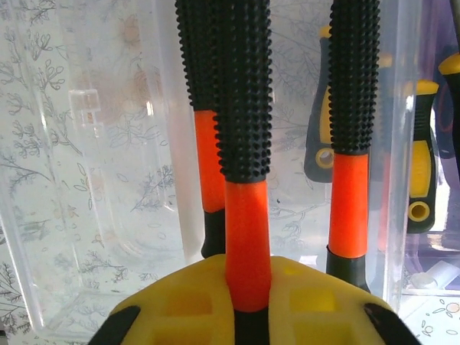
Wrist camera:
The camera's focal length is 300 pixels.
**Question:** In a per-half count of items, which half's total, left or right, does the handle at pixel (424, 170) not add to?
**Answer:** left

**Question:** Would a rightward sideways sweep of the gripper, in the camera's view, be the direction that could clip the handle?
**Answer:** yes

